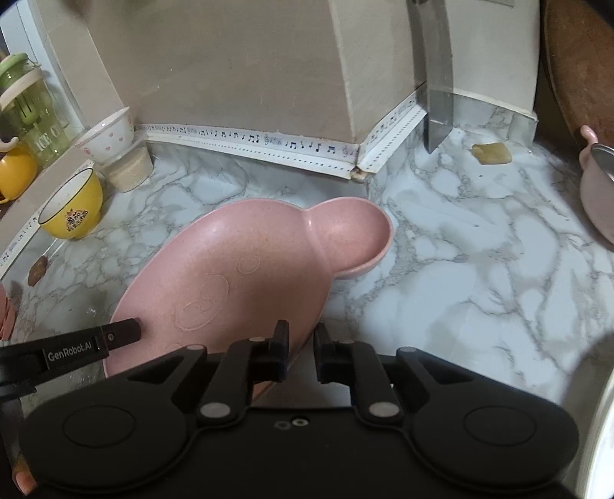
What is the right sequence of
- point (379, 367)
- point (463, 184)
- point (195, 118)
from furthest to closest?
point (195, 118), point (463, 184), point (379, 367)

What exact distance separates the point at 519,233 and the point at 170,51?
41.9 centimetres

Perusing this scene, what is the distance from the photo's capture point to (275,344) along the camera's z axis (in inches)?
4.11

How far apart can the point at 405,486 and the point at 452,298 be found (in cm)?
19.0

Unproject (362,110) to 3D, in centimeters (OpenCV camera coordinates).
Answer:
(4.9, -12.0, 20.2)

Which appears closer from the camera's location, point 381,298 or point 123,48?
point 381,298

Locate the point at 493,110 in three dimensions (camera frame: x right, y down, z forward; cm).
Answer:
(26.1, -20.4, 28.3)

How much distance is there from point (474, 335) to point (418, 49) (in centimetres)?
28.9

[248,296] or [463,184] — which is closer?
[248,296]

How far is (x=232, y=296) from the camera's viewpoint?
20.6 cm

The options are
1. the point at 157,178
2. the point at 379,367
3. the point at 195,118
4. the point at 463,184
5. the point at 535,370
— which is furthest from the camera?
the point at 157,178

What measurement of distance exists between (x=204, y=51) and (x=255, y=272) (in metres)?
0.22

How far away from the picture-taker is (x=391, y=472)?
39 millimetres

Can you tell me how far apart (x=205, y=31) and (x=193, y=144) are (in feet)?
0.54

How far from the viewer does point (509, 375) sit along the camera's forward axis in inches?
5.87

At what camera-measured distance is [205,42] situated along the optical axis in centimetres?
20.4

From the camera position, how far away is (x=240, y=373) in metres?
0.07

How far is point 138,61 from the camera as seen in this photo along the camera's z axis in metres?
0.28

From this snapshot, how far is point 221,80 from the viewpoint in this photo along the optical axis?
0.780ft

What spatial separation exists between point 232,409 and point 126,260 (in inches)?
12.71

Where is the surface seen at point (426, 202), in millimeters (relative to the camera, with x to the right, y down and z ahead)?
(125, -59, 264)

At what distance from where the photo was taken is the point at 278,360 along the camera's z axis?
3.81 inches

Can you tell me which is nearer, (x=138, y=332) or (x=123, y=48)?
(x=138, y=332)
